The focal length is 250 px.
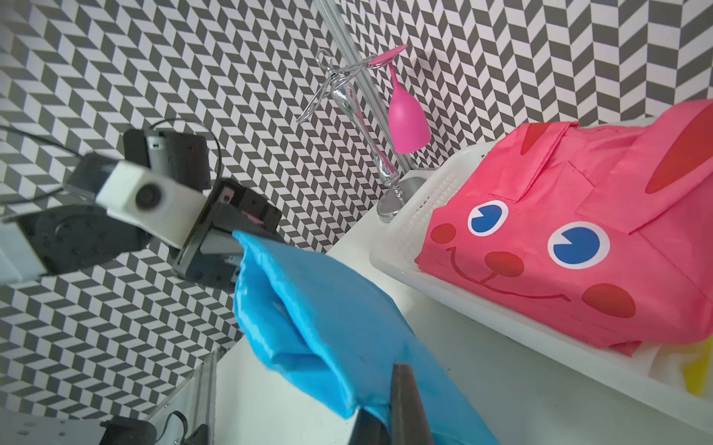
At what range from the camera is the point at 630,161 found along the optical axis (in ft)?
0.78

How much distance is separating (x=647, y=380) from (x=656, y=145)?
0.21m

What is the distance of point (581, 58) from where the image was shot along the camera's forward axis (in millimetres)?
322

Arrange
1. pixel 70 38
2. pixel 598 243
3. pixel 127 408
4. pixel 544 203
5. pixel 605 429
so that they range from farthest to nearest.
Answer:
pixel 127 408
pixel 70 38
pixel 544 203
pixel 598 243
pixel 605 429

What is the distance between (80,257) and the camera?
0.23 meters

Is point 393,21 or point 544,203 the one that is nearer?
point 544,203

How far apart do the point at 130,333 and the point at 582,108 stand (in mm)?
914

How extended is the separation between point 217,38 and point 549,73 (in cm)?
61.9

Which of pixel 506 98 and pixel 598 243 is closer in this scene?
pixel 598 243

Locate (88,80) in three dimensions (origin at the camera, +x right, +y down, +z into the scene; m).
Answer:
(-0.481, -0.240, 0.440)

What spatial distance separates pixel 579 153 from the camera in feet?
0.91

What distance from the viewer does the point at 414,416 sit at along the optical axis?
6.4 centimetres

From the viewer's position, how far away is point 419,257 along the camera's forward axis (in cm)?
32.2

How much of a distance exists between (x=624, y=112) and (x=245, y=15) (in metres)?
0.69

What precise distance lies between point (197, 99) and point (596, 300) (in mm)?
701

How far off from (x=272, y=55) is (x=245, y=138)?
19.0 cm

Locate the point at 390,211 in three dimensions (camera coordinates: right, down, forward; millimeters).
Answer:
(70, -33, 582)

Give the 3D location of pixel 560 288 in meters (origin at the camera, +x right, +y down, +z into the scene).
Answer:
(0.181, 0.052, 0.227)

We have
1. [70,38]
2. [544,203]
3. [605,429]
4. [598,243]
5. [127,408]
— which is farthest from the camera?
[127,408]

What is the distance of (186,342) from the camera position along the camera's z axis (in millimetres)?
601

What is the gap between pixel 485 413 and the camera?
0.781 feet

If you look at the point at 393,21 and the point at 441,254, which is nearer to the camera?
the point at 441,254

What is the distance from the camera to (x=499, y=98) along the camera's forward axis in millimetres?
435
